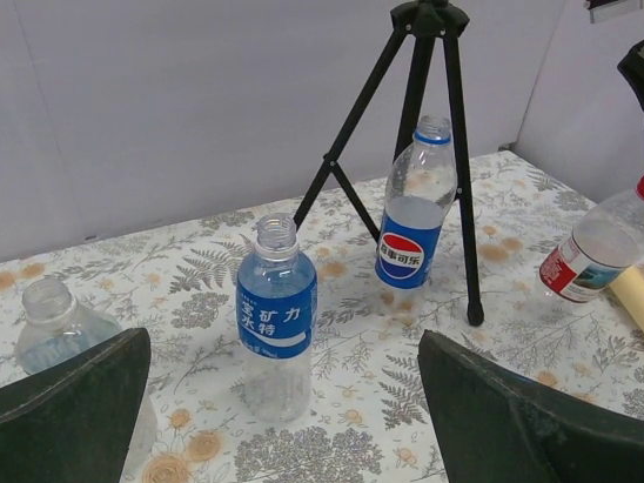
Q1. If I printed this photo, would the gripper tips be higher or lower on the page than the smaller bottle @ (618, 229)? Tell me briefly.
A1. The gripper tips are lower in the photo.

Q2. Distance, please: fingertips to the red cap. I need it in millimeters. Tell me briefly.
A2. Looks like 410 mm.

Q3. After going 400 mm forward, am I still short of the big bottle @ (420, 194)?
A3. no

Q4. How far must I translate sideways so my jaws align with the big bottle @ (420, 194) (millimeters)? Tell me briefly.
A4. Roughly 116 mm right.

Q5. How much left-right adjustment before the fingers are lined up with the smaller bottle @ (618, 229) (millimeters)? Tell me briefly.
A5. 305 mm right to line up with the smaller bottle @ (618, 229).

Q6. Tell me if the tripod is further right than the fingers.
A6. yes

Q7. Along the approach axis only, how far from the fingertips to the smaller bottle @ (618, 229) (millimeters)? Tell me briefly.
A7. I'd say 230 mm.

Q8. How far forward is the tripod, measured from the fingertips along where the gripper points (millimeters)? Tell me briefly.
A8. About 350 mm.

